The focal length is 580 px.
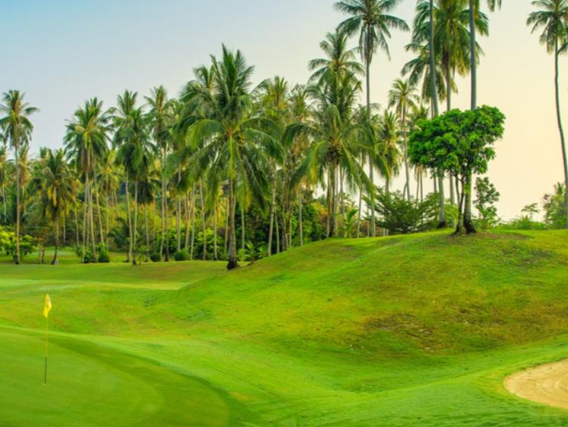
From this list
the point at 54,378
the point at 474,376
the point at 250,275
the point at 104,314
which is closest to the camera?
the point at 54,378

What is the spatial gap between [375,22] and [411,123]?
28120 millimetres

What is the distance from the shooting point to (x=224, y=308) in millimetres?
30425

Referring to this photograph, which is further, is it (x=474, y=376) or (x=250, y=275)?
(x=250, y=275)

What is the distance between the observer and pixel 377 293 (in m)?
28.1

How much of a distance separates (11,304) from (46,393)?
2198 centimetres

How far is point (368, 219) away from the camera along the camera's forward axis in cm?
6723

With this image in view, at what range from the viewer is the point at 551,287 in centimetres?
2623

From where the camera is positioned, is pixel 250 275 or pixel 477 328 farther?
pixel 250 275

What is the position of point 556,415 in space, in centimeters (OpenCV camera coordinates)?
(447, 332, 978)

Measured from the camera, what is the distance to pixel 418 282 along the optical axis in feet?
93.6

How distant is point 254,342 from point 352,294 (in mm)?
6836

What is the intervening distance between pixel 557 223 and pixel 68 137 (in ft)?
183

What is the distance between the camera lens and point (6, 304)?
100ft

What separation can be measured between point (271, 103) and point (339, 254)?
28177mm

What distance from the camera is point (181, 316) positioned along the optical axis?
3023 centimetres

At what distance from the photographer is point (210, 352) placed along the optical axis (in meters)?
20.2

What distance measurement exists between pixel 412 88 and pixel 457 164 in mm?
41753

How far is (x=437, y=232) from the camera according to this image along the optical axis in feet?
125

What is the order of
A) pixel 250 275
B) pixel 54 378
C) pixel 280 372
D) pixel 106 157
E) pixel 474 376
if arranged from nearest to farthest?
pixel 54 378 → pixel 474 376 → pixel 280 372 → pixel 250 275 → pixel 106 157

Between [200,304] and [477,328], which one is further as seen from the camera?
[200,304]

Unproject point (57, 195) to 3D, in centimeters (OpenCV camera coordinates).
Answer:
(-3006, -234, 7601)

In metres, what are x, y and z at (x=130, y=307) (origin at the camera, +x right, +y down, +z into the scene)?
(-8.84, 5.41, 33.19)
